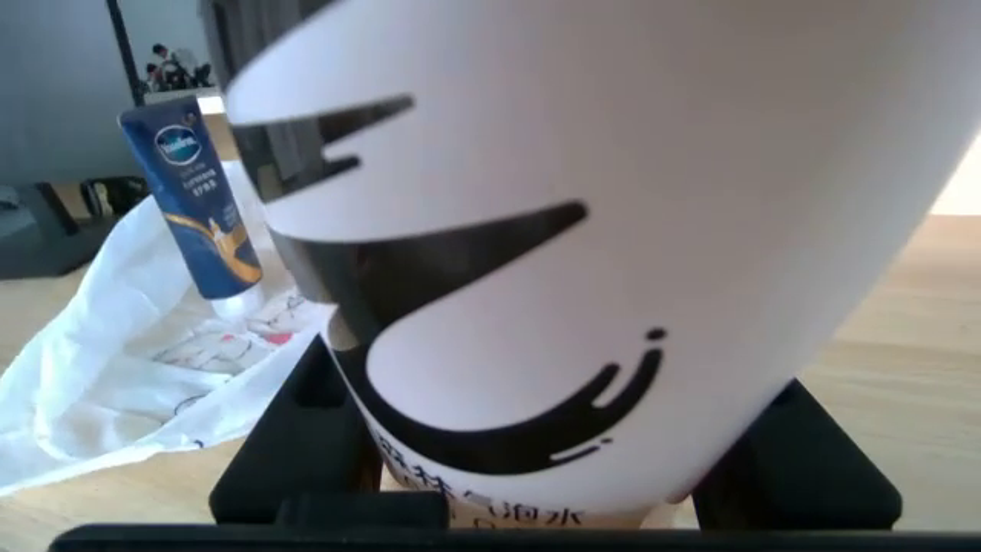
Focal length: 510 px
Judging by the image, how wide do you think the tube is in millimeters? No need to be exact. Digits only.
59
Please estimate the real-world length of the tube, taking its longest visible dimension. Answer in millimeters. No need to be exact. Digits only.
193
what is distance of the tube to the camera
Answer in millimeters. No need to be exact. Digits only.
422
